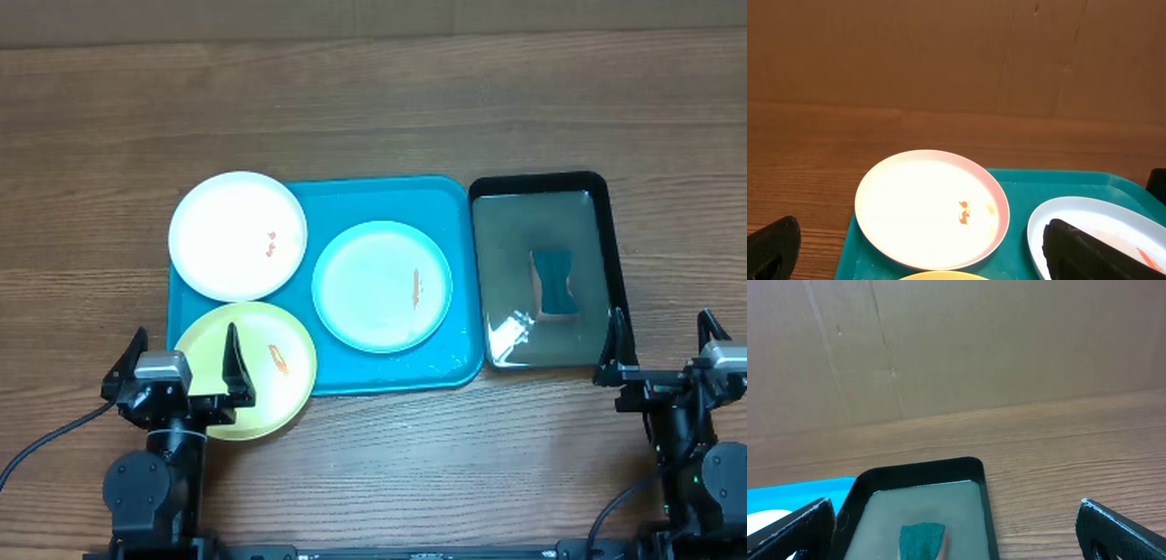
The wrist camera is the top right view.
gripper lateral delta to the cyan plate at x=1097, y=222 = Right 22.6 cm.
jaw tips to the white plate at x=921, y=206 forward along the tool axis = 18.5 cm.
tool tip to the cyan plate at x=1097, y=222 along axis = 17.3 cm.
